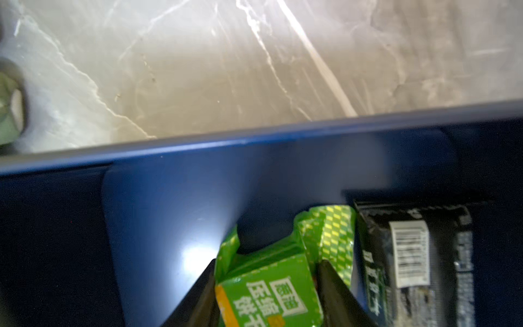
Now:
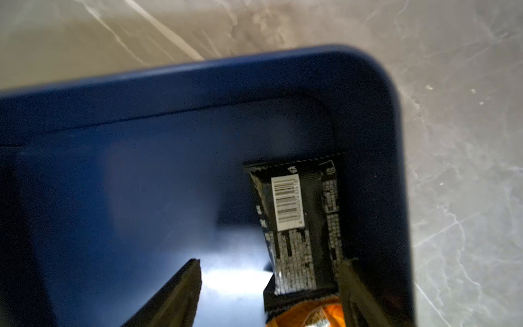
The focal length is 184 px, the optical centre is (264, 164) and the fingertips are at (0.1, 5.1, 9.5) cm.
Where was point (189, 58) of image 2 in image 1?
[338, 106]
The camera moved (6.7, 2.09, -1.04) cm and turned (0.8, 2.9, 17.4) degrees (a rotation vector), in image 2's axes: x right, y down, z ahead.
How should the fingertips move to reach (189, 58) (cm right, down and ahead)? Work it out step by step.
Same point in image 1: (338, 106)
Lens distortion: small
With the camera's turn undone = (338, 106) rotated by (-0.8, -2.9, -17.4) degrees = (307, 92)
Shift in x = 307 - 189 = 118 px
Pixels from centre = 307 - 264 = 43 px
Depth = (focal length * move right - pixels from centre * move ahead) / shift = (184 * 6.7 - 43 * (-1.04)) / 118 = (1232.8 - (-44.72)) / 118 = 1277.52 / 118 = 10.8 cm
Right of the camera ~ -4.4 cm
Down from the camera ~ -5.8 cm
From the fingertips = (right, down, depth) - fingertips = (-4.4, -5.8, 10.8) - (0.1, 5.1, 9.5) = (-4.5, -10.9, 1.3) cm
Between the fingers? no
